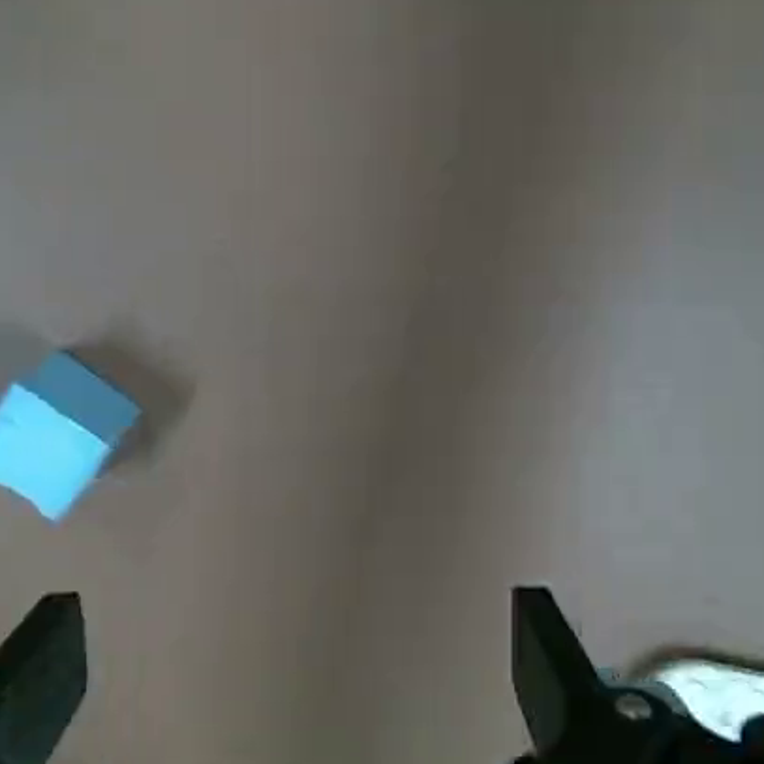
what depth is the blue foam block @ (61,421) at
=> Looks like 14.7 in.
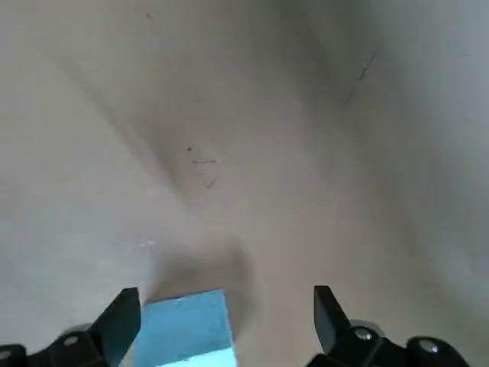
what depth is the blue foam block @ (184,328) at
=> Looks like 7.7 in.
